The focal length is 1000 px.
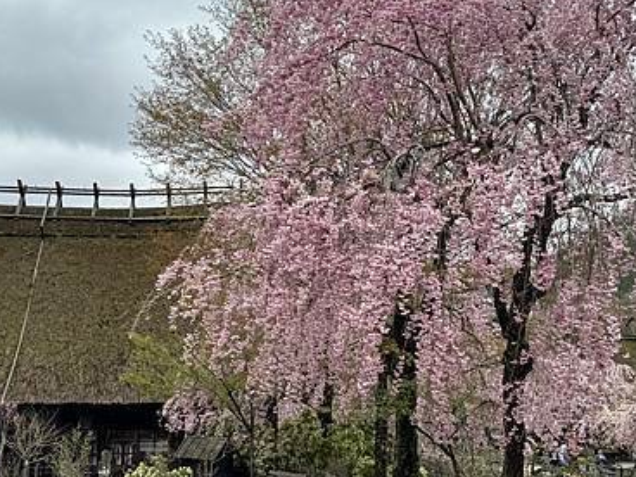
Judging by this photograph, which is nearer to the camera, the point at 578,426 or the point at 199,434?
the point at 578,426

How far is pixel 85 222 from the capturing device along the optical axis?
1118 inches

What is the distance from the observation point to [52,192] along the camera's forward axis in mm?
28977

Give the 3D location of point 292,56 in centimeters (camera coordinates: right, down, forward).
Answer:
(-27, -198, 1094)

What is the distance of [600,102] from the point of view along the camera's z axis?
9229 millimetres

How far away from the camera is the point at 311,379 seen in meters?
12.2

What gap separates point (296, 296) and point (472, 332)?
1.85 meters

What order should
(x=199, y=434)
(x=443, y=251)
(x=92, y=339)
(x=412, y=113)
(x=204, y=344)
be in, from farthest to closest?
(x=92, y=339) > (x=199, y=434) > (x=204, y=344) > (x=412, y=113) > (x=443, y=251)

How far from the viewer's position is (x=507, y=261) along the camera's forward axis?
9.00 meters

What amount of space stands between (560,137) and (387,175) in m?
1.74

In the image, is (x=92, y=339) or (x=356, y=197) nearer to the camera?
(x=356, y=197)

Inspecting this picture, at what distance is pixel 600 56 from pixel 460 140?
171 centimetres

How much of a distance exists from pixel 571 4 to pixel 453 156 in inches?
72.3

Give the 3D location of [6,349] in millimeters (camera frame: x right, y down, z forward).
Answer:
(-7436, 2656, 23612)

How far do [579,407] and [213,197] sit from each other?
1355 cm

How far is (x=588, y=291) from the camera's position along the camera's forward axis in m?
8.89

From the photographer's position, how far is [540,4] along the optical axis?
9663mm

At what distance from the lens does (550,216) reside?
9274mm

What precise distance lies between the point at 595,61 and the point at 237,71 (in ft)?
31.0

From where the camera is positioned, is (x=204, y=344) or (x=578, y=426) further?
(x=204, y=344)

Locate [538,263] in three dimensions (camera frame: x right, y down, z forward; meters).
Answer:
(1.99, 0.23, 9.17)

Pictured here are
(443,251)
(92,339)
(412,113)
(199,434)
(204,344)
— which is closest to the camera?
(443,251)

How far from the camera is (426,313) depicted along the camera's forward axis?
30.9 feet
